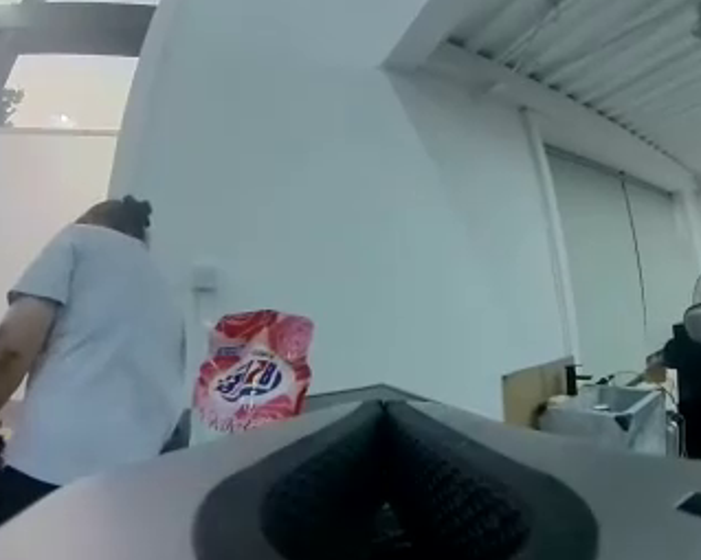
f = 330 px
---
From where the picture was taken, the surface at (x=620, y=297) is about 2.8 m away.
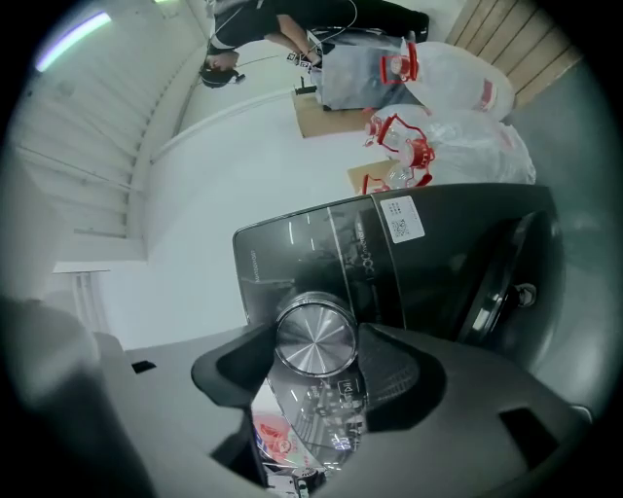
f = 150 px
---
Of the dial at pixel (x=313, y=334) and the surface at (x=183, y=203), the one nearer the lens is the dial at pixel (x=313, y=334).
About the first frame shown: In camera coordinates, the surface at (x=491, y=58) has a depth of 2.0 m.
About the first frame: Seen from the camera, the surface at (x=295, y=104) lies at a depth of 1.5 m.
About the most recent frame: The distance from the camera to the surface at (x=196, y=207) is 1.0 m.
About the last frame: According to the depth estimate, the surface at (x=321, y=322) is 0.1 m from the camera.
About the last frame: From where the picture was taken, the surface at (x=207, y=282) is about 1.0 m away.
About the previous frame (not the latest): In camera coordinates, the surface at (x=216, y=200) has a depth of 1.3 m.
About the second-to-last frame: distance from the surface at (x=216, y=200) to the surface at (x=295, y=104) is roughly 0.6 m
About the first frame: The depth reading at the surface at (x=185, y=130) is 1.3 m.
